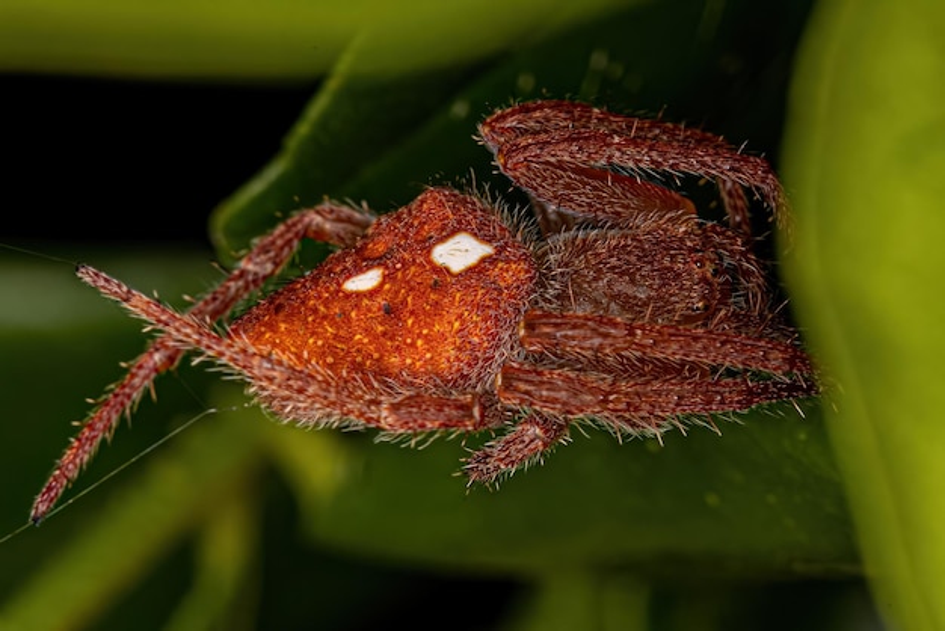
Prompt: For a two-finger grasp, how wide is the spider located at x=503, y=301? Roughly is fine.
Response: Approximately 8 millimeters

